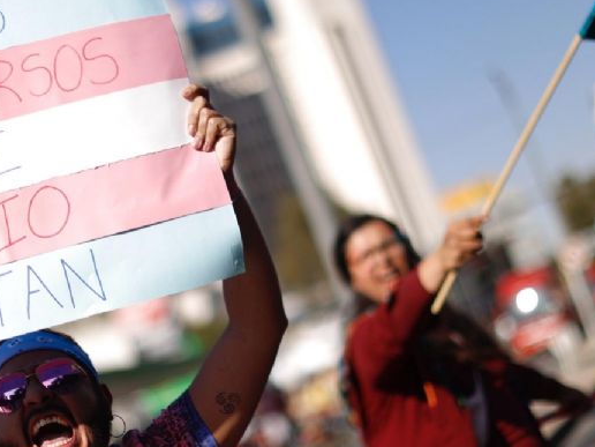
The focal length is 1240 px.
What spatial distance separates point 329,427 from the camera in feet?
114

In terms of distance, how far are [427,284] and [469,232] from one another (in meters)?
0.19

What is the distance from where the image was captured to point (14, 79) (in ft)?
9.06

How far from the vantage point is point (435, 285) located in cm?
292

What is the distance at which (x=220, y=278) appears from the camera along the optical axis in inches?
105

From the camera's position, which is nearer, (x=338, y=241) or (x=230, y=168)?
(x=230, y=168)

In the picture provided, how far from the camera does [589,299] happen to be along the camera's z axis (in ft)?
110

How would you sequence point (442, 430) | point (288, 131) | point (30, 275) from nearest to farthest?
point (30, 275) → point (442, 430) → point (288, 131)

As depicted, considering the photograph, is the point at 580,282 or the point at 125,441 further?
the point at 580,282

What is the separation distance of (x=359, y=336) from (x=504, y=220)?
250 ft

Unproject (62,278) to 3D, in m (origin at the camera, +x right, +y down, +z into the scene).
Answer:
(-0.50, 0.12, 2.59)

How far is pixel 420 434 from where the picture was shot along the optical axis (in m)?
3.42

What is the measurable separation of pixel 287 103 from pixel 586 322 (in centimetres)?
2634

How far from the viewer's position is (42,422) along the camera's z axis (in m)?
2.45

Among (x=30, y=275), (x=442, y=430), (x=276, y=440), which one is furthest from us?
(x=276, y=440)

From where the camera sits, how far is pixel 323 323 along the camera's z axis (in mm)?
46866

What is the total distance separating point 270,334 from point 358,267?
1.18 meters

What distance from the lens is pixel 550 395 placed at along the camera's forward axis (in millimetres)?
4119

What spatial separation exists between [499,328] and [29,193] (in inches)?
1433

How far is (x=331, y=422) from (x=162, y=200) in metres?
33.1

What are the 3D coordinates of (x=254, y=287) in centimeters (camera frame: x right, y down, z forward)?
(-10, 14, 273)

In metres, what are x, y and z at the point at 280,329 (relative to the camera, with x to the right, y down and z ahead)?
(-0.04, 0.23, 2.74)

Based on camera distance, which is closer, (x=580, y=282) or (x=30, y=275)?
(x=30, y=275)
